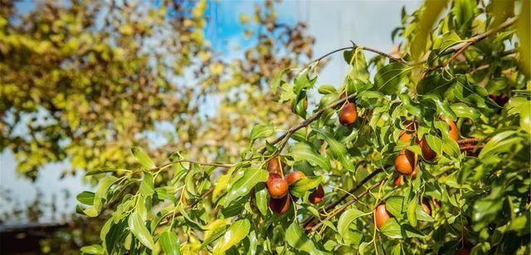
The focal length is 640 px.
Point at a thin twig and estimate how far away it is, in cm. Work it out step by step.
Position in the image: (303, 125)
Edge pixels: (260, 153), (354, 93)
Size in pixels = √((354 − 260)² + (153 − 93)²) = 112 px
Actual size ≈ 14.1 cm
Distance from the camera = focal length × actual size / size in pixels = 640 × 14.1 / 112 = 80.6 cm
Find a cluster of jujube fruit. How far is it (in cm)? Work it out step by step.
Position in the image: (283, 187)
Edge pixels: (267, 170), (318, 203)
Size in pixels = √((318 − 267)² + (203 − 170)²) = 61 px
Actual size ≈ 7.3 cm
Distance from the camera = focal length × actual size / size in pixels = 640 × 7.3 / 61 = 76.6 cm
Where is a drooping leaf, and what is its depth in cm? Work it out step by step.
Position in the image: (246, 183)
Edge pixels: (223, 202), (264, 169)
Size in pixels = √((264 − 223)² + (202 − 169)²) = 53 px
Actual size ≈ 5.9 cm
Distance from the camera = focal length × actual size / size in pixels = 640 × 5.9 / 53 = 71.2 cm
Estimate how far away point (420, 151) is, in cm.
75.6
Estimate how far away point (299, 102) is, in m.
0.908
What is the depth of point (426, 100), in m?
0.761
